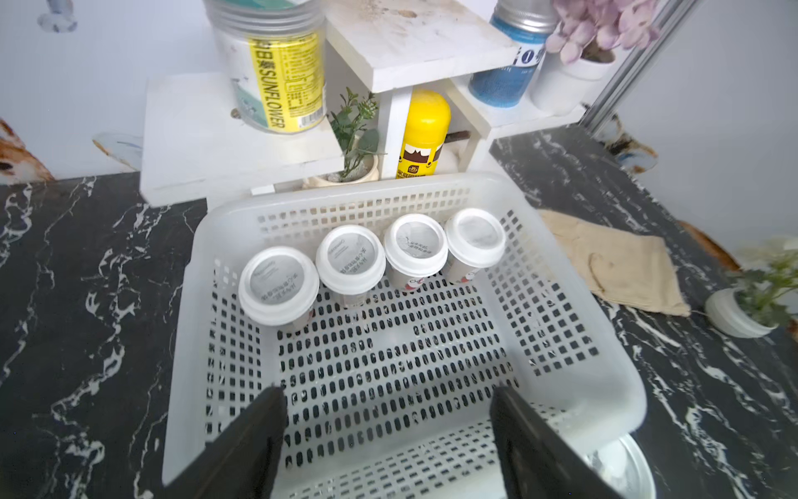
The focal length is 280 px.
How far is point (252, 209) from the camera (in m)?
0.27
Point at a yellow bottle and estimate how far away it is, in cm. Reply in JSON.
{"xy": [425, 129], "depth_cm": 34.8}
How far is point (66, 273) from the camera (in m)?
0.32
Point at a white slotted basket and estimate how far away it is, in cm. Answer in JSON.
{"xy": [389, 373], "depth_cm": 29.8}
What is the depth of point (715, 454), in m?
0.31
